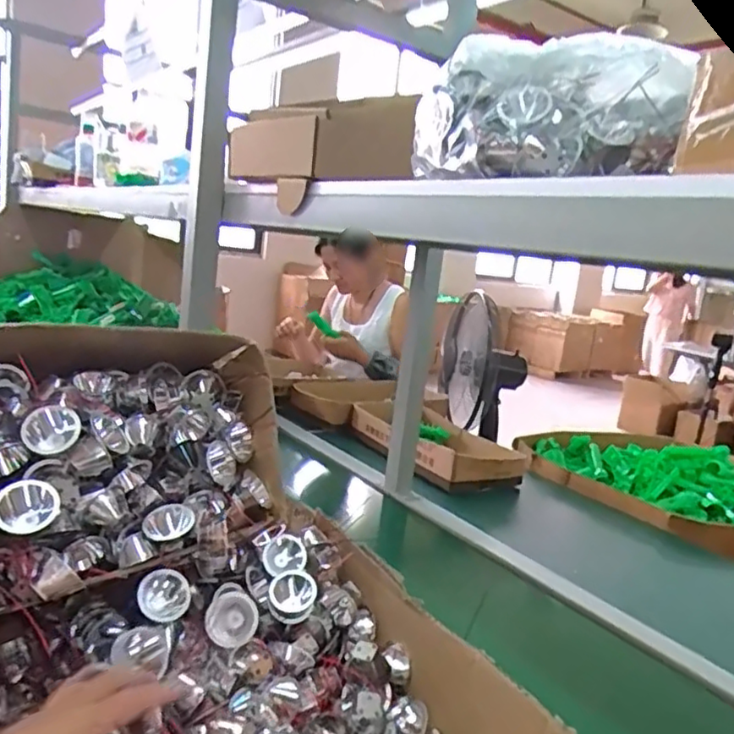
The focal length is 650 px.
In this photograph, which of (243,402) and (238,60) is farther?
(238,60)

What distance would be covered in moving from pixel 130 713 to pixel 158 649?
72mm

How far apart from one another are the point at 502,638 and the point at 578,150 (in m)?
1.064

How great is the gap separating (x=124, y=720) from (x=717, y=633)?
1023mm

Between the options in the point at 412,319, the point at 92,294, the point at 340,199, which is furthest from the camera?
the point at 92,294

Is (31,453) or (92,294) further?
(92,294)

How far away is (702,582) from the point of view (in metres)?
1.129

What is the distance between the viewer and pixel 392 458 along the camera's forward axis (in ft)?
3.744

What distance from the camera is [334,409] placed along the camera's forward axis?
1417 millimetres

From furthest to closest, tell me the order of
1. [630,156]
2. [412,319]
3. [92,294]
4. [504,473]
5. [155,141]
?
[92,294], [504,473], [412,319], [155,141], [630,156]

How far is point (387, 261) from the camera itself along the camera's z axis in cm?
153.8

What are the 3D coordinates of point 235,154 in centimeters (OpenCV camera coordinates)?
(-13.8, -22.4, 68.2)

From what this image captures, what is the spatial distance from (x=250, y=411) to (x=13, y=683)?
28.5 centimetres

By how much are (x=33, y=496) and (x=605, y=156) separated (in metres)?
0.478

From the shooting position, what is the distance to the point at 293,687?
1.721 ft

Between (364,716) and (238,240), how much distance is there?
7.459 ft

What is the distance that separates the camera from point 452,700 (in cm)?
55.4

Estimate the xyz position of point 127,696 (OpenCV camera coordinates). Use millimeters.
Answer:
(-153, 211, 415)

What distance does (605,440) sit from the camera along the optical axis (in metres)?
1.527

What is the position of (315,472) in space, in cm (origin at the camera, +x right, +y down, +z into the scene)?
(-15.1, 31.1, 191.8)

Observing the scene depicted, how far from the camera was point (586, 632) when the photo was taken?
1.220 meters

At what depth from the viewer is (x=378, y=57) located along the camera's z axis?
3.564ft

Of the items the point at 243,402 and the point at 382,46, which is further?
the point at 382,46
